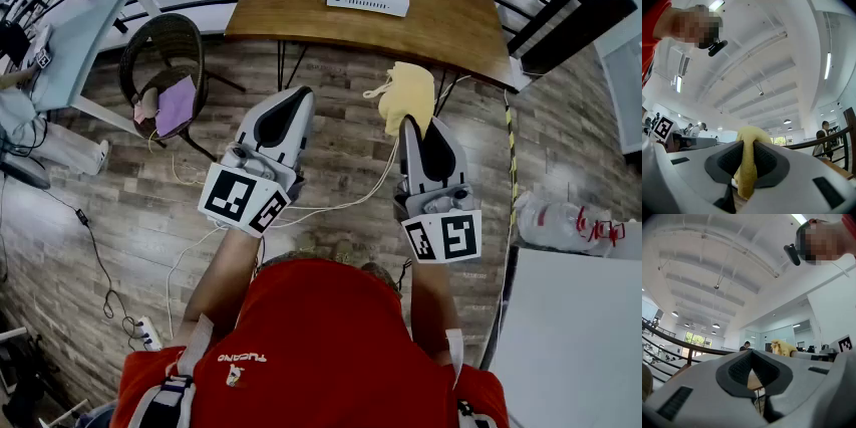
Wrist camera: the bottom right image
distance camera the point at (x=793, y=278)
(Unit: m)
1.49

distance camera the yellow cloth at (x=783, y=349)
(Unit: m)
0.15

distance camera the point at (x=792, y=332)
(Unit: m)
2.96

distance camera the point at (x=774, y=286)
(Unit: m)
2.16

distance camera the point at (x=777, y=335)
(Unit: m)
3.73

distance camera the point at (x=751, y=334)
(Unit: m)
4.76

